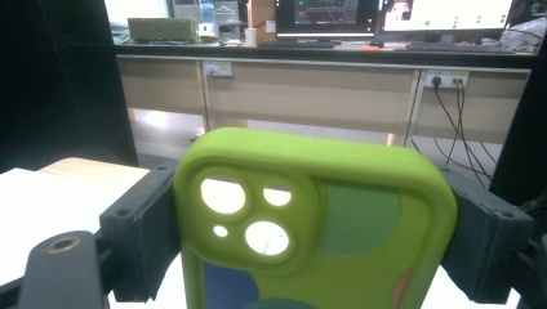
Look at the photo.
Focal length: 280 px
### Need the farther of the spot at [465, 119] and the spot at [330, 193] from the camera. Answer in JSON.
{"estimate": "spot at [465, 119]"}

### How far into the scene is the spot at [345, 231], counting from the camera, in m? Roughly is fine. Answer in JSON.
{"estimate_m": 0.08}

### Which one is farther, camera-wise: the spot at [124, 80] or the spot at [186, 247]? Answer in JSON.
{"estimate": "spot at [124, 80]"}

### Can you tell me which is farther away, the green phone case seen at [316, 237] or the spot at [230, 89]? Answer in JSON.
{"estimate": "spot at [230, 89]"}

### Need depth of the spot at [141, 286] from the camera. I need it in m. Roughly is fine. Answer in JSON.
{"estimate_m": 0.07}

### In the actual world, the spot at [186, 247] is how far from the green phone case seen at [316, 237], in m? Roughly is fine. Answer in JSON.
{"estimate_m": 0.04}

